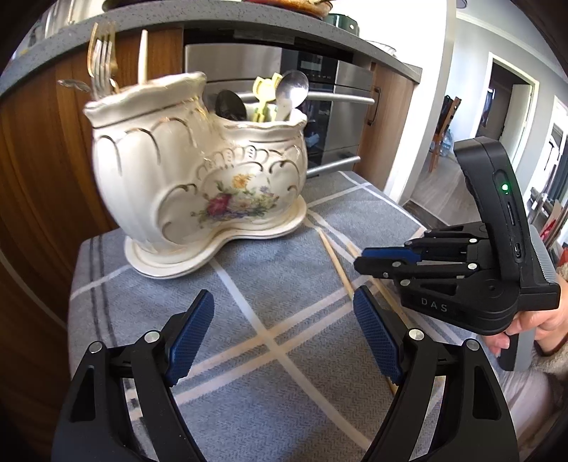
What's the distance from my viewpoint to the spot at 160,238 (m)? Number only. 0.132
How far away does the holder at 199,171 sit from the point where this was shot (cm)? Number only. 12.2
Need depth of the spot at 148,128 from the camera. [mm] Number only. 88
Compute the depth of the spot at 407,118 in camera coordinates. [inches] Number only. 33.8
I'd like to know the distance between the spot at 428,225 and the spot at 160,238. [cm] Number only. 140.5
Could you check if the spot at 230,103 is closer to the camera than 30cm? yep
